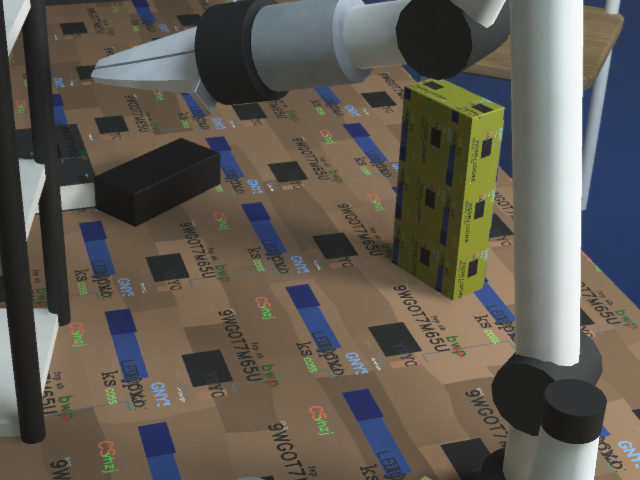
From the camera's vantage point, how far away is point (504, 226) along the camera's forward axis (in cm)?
121.5

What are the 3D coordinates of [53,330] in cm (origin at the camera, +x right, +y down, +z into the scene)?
(-22.2, 7.6, 100.6)

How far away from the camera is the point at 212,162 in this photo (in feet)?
4.100

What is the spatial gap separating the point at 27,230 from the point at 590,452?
18.30 inches

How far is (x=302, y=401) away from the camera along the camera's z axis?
954 millimetres

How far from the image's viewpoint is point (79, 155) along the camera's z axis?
1.255 metres

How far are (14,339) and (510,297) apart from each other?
0.462m

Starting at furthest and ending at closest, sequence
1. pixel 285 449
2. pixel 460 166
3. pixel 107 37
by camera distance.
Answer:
1. pixel 107 37
2. pixel 460 166
3. pixel 285 449

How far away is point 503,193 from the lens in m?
1.278

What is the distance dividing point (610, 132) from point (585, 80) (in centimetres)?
94.6

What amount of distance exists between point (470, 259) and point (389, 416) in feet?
0.657

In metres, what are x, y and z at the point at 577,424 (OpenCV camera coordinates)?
(0.123, 0.088, 0.577)

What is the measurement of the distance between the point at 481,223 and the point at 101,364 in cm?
35.2

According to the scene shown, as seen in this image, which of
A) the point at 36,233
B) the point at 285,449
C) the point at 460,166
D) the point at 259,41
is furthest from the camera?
the point at 36,233

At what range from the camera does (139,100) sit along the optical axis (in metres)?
1.458

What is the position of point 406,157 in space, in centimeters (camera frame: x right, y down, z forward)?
(7.8, -7.4, 108.2)

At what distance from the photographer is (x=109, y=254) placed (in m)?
1.140

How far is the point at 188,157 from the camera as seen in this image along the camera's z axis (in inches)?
48.90

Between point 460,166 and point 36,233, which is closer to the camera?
point 460,166

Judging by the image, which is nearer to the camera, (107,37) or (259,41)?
(259,41)

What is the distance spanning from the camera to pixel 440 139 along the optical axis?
103.8cm

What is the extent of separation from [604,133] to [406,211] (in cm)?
209.4
